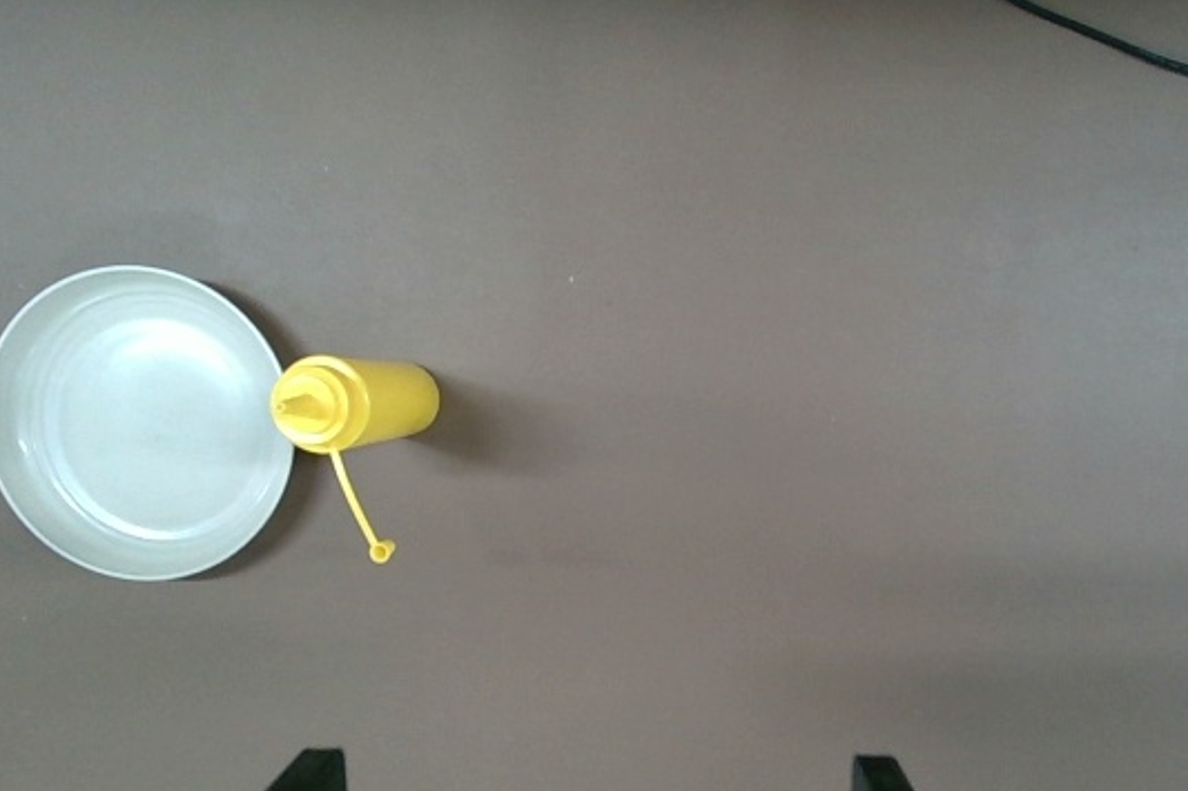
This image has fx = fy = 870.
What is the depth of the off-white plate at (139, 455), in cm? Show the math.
True size ≈ 19.6 cm
Opposite edges: (109, 269), (159, 577)
Apparent size = √((159 - 109)² + (577 - 269)²) = 312 px
Distance from the camera = focal length · true size / apparent size = 870 · 19.6 / 312 = 54.7 cm
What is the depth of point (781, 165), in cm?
53.9
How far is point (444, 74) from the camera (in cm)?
53.7
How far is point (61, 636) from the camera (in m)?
0.579
